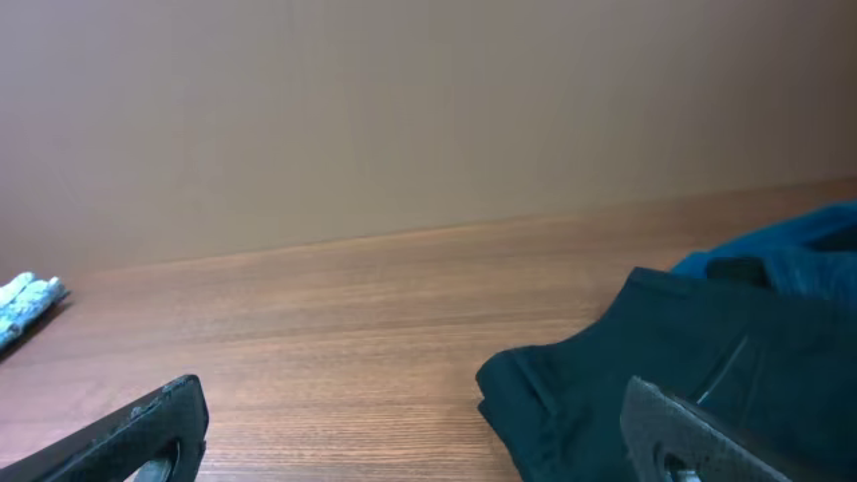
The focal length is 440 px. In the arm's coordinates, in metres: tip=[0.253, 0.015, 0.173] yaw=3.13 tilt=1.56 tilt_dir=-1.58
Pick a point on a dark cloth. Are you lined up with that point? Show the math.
Dark cloth: pixel (745, 348)
Going straight down, the gripper lands: below the picture
Error right in the picture: about 0.202 m
Error up in the picture: about 0.177 m
Picture right, in the arm's axes = (cos(yaw), sin(yaw)) = (cos(3.13), sin(3.13)) = (-1.000, 0.012)
Picture up, in the arm's axes = (-sin(yaw), cos(yaw)) = (-0.012, -1.000)
Move = error right * picture right + error up * picture up = 0.202 * (-1.000, 0.012) + 0.177 * (-0.012, -1.000) = (-0.204, -0.175) m
Goal = tip + move = (0.253, 0.015) + (-0.204, -0.175) = (0.049, -0.160) m
Length of the move = sqrt((-0.204)^2 + (-0.175)^2) = 0.269 m
Lined up (within 0.02 m)? 0.269 >= 0.02, so no
